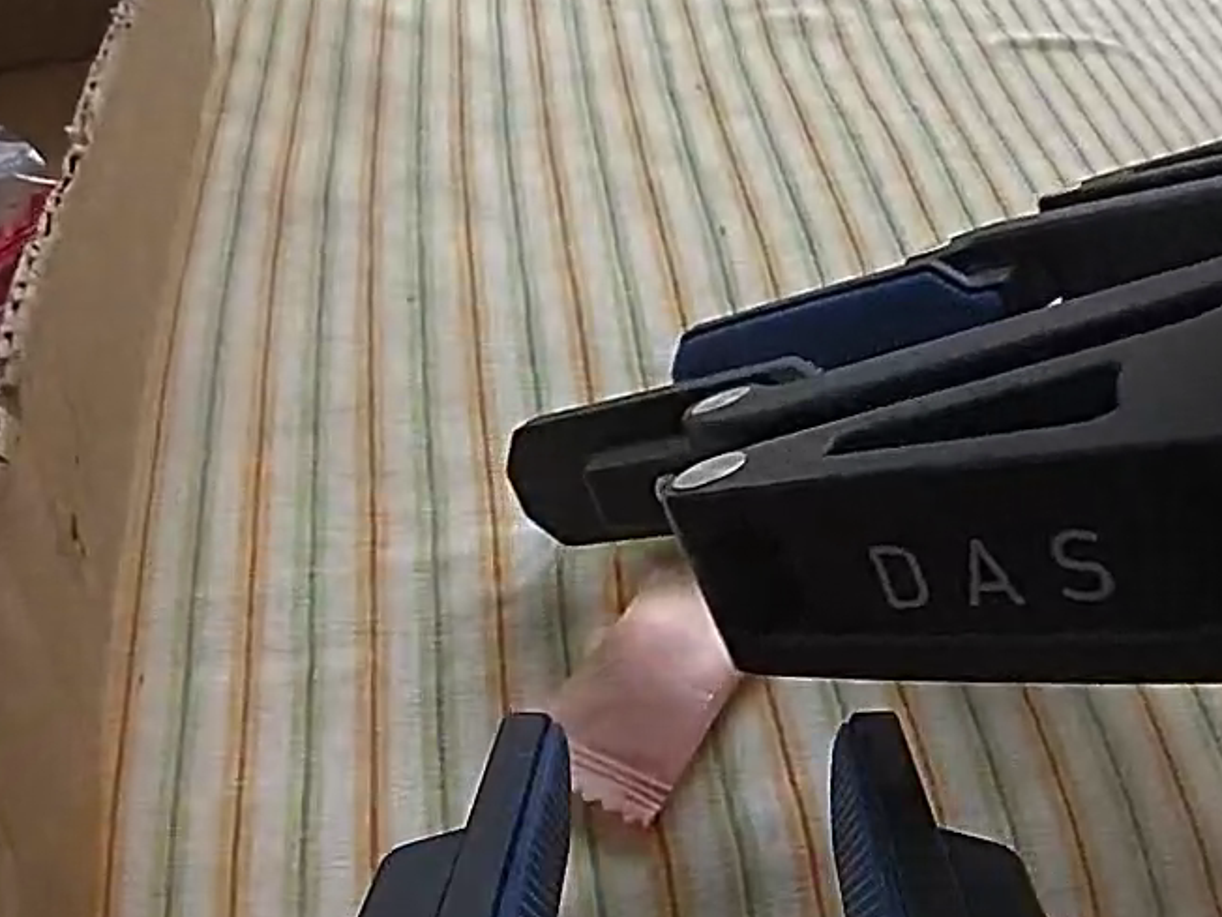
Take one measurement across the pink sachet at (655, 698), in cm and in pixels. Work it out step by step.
Real size ≈ 2.0 cm
Endpoints: (586, 656), (708, 730)
Size in pixels = √((708 − 586)² + (730 − 656)²) = 143 px
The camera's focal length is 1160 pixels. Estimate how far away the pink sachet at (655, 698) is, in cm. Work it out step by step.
Depth = focal length × real size ÷ size in pixels = 1160 × 2.0 ÷ 143 = 16.2 cm
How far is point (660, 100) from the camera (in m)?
0.247
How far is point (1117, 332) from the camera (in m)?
0.088
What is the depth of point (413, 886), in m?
0.091
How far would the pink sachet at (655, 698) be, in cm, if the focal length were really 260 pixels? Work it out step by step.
Depth = focal length × real size ÷ size in pixels = 260 × 2.0 ÷ 143 = 3.6 cm
